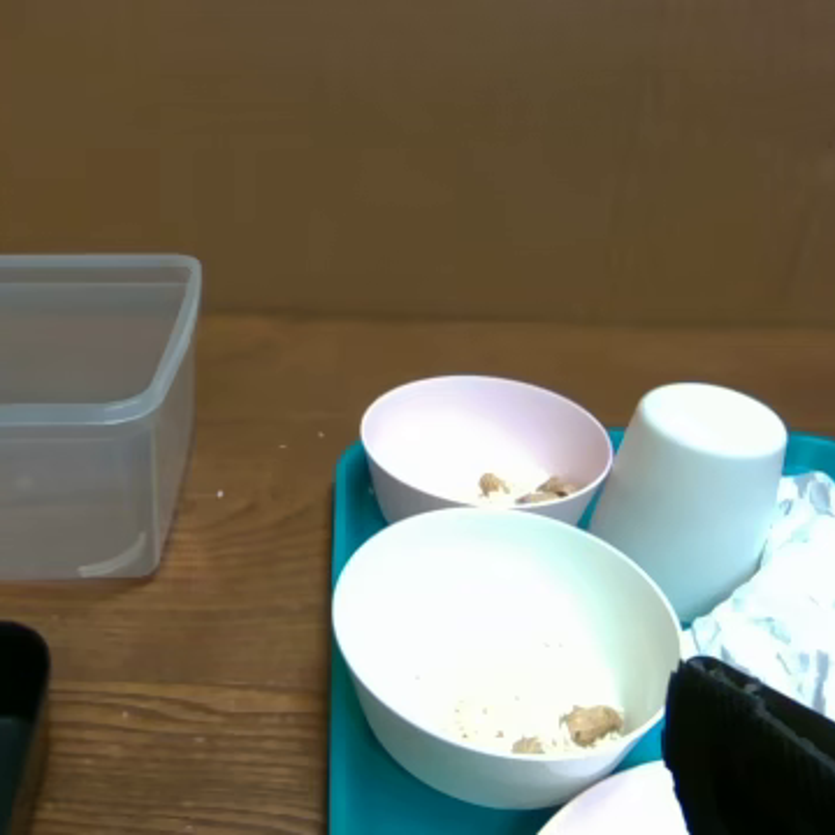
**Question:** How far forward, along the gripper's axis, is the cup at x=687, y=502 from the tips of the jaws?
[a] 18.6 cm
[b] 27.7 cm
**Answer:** [a] 18.6 cm

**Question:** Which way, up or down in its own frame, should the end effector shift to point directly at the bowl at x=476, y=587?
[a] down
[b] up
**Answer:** [a] down

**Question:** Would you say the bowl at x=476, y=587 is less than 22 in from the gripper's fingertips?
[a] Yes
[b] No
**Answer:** [a] Yes

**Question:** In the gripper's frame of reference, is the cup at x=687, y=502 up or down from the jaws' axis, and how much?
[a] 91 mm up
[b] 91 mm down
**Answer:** [b] 91 mm down

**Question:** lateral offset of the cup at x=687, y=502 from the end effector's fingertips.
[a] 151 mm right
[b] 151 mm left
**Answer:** [a] 151 mm right

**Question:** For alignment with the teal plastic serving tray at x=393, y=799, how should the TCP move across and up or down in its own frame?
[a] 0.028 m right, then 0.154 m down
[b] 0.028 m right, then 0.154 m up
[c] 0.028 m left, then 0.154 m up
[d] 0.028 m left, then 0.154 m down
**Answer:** [a] 0.028 m right, then 0.154 m down

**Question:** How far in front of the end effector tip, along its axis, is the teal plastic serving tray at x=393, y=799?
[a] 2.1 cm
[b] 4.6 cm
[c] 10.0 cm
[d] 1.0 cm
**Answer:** [c] 10.0 cm

